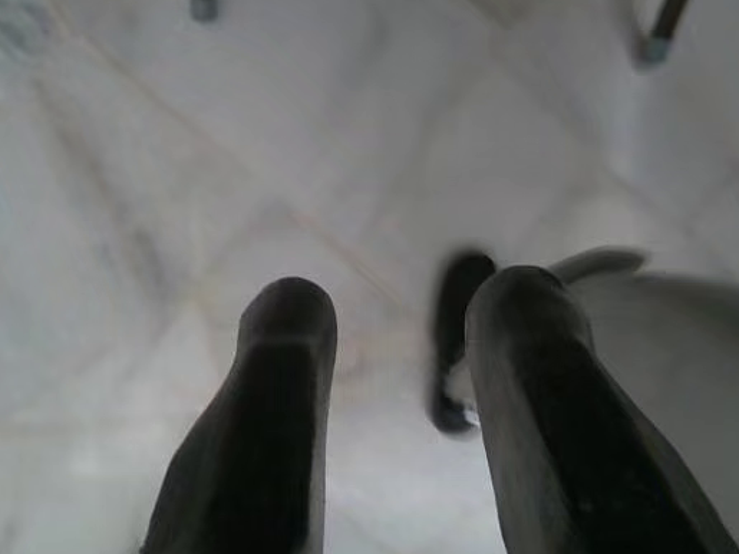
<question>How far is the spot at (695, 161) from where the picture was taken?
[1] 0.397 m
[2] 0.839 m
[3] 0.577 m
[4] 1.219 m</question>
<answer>[3] 0.577 m</answer>
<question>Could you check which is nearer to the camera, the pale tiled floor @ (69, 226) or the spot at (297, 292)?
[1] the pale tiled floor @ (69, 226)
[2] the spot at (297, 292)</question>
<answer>[2] the spot at (297, 292)</answer>
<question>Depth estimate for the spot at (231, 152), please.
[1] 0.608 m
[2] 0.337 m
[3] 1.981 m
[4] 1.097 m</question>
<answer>[1] 0.608 m</answer>
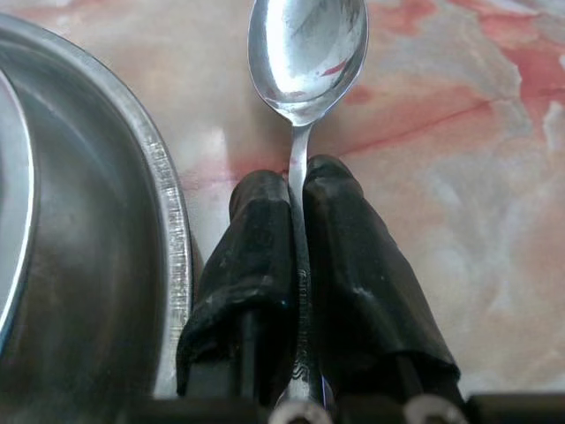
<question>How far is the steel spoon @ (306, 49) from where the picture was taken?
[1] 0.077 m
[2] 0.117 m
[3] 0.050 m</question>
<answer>[2] 0.117 m</answer>
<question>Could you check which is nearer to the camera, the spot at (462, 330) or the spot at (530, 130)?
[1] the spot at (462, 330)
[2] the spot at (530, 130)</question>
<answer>[1] the spot at (462, 330)</answer>
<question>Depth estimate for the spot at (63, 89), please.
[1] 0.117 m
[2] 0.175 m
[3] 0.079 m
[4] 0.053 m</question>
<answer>[1] 0.117 m</answer>
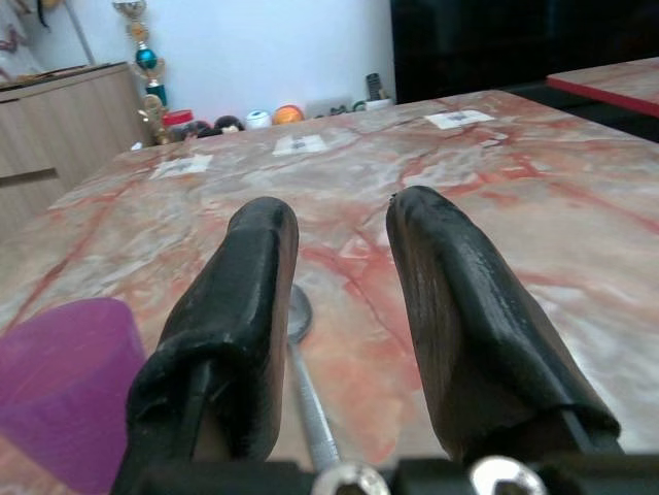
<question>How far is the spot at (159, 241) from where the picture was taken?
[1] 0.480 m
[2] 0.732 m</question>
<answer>[1] 0.480 m</answer>
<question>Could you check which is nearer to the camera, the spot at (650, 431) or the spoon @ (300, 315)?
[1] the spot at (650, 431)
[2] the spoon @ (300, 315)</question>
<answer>[1] the spot at (650, 431)</answer>
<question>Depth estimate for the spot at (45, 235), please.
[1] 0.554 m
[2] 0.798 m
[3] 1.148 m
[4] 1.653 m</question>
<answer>[1] 0.554 m</answer>
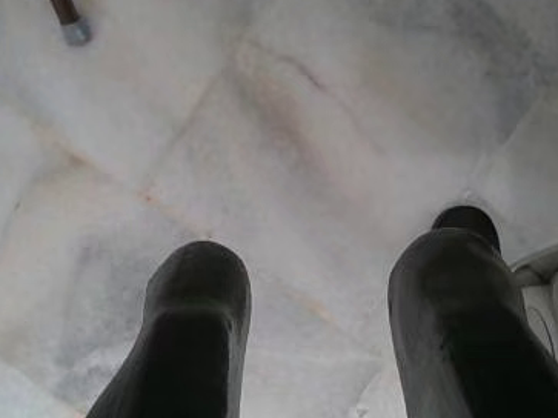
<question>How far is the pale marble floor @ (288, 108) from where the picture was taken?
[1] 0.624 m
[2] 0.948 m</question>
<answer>[1] 0.624 m</answer>
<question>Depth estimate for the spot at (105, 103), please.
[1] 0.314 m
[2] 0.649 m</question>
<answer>[2] 0.649 m</answer>
